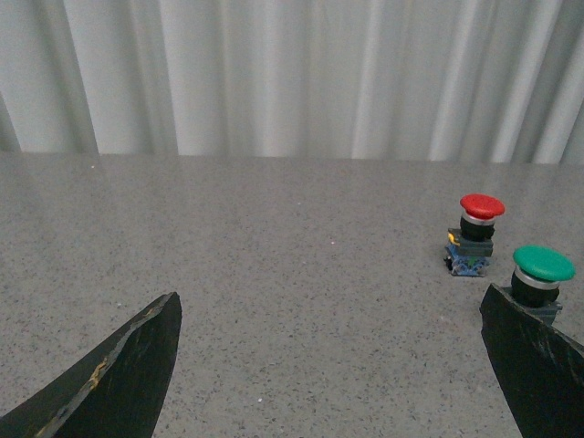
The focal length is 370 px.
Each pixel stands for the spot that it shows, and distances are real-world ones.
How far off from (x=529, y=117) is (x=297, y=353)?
61.1 centimetres

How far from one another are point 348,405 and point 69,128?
70.0cm

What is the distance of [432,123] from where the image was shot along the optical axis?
63.9cm

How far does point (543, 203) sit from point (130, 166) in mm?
647

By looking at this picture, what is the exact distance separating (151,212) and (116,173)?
172 millimetres

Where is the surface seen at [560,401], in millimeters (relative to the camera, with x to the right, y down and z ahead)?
(55, 36, 74)

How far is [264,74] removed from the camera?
0.596 metres

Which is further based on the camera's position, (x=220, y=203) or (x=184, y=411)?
(x=220, y=203)

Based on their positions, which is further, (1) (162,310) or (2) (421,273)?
(2) (421,273)

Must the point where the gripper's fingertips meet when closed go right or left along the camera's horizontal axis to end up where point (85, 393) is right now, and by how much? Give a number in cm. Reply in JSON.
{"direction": "left", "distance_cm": 4.5}

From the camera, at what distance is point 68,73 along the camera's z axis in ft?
2.059

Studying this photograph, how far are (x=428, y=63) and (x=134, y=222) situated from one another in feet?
1.687

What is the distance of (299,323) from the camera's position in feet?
0.980

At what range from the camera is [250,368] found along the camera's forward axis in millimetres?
260

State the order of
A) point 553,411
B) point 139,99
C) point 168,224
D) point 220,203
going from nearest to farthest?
point 553,411 → point 168,224 → point 220,203 → point 139,99

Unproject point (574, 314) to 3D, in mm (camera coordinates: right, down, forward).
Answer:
(245, 78, 313)

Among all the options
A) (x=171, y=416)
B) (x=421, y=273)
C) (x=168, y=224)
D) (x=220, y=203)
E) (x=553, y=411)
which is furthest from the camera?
(x=220, y=203)

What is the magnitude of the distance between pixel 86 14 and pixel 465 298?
65.1cm

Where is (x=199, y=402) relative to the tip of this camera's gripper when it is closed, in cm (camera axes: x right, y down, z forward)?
(-6.9, 9.4, 13.3)

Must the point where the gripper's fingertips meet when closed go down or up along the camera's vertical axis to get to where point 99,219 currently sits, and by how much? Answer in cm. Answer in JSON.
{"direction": "up", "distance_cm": 2.7}

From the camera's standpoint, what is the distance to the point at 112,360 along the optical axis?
0.070 meters

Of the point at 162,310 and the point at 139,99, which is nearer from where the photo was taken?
the point at 162,310

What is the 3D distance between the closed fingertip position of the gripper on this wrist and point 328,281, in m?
0.250

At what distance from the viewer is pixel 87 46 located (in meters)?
0.571

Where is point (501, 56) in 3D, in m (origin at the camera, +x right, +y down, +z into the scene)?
(0.341, -0.274, 0.587)

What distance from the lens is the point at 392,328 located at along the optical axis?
0.296 meters

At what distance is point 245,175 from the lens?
593mm
